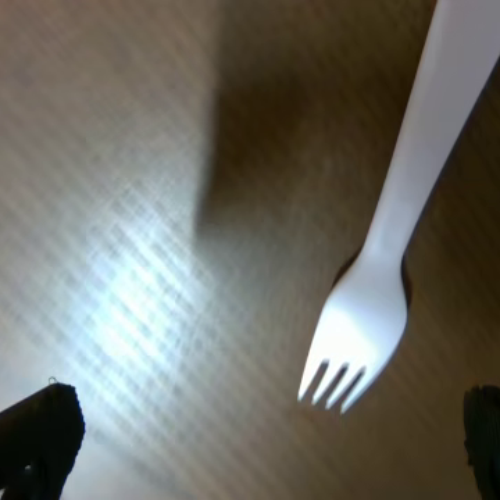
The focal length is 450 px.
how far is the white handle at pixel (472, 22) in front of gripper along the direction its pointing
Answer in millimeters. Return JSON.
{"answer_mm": 60}

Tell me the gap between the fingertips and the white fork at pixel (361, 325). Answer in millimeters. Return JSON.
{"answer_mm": 52}

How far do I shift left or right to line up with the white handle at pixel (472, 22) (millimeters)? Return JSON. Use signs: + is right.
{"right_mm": 54}

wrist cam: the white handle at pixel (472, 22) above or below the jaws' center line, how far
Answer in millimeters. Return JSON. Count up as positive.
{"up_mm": 74}

